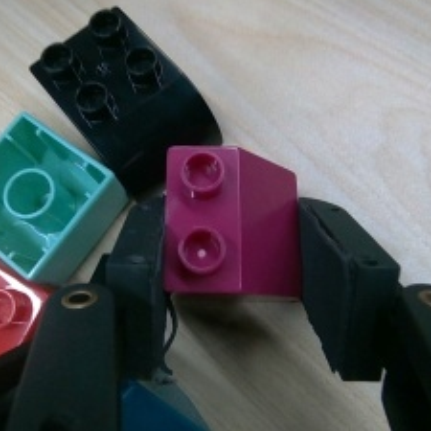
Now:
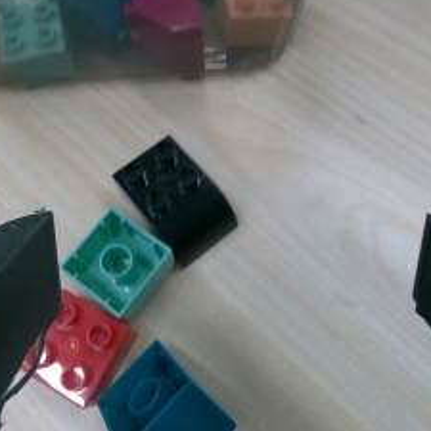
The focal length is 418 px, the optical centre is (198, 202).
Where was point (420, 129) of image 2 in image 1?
out of view
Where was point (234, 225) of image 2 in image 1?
[217, 139]
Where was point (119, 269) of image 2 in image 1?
[36, 205]
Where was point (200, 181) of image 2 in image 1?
[160, 69]
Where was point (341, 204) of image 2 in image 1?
[377, 107]
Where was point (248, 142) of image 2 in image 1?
[238, 24]
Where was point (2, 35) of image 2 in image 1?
out of view
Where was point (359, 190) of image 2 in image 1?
[402, 87]
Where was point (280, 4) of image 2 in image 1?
out of view
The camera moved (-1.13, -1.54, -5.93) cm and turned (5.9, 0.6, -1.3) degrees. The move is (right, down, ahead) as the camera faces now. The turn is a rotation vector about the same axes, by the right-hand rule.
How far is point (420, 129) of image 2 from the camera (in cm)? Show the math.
In image 1: out of view, so can't triangulate
Depth by eye ~ 20.3 cm
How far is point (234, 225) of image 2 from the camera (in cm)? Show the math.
In image 1: (217, 139)
Lens distortion: small
Without the rotation = (217, 139) rotated by (-5.9, -0.6, 1.3) degrees = (213, 183)
Disparity in y = 183 - 225 = -42 px
Pixels from centre = 183 - 202 = -19 px
Depth = (focal length * move down - pixels from centre * move ahead) / disparity = (418 * (-1.54) - (-19) * (-5.93)) / (-42) = (-643.72 - 112.67) / (-42) = -756.39 / (-42) = 18.0 cm
